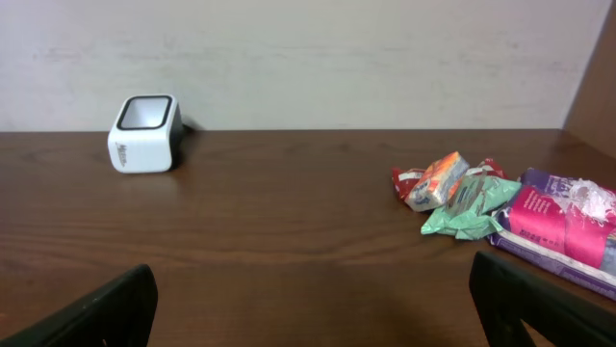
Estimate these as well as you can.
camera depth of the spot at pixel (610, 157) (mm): 518
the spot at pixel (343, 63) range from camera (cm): 55
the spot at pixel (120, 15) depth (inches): 20
